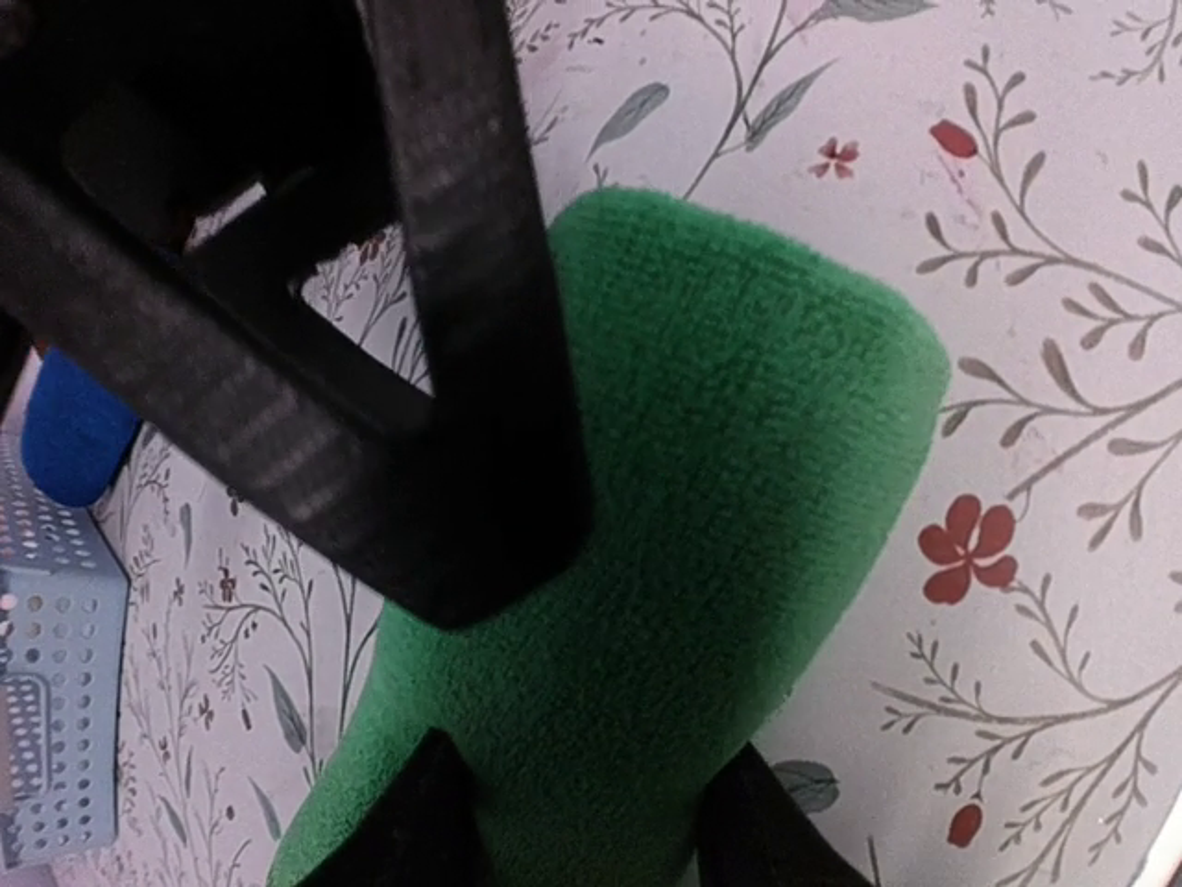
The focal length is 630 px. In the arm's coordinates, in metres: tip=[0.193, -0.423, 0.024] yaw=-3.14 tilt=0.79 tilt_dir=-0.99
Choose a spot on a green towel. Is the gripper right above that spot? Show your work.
Green towel: at (761, 387)
Spot straight below the gripper: (587, 753)
Error right in the picture ≈ 0.035 m
Error up in the picture ≈ 0.051 m
Picture right, in the arm's axes = (cos(yaw), sin(yaw)) = (cos(-3.14), sin(-3.14)) = (-1.000, -0.002)
Picture up, in the arm's axes = (-sin(yaw), cos(yaw)) = (0.002, -1.000)
Move = error right × picture right + error up × picture up = 0.035 × (-1.000, -0.002) + 0.051 × (0.002, -1.000) = (-0.035, -0.051) m
Target = tip + move = (0.193, -0.423) + (-0.035, -0.051) = (0.158, -0.474) m
Length of the move = √((-0.035)² + (-0.051)²) = 0.062 m
Lined up (within 0.02 m)? 0.062 ≥ 0.02, so no
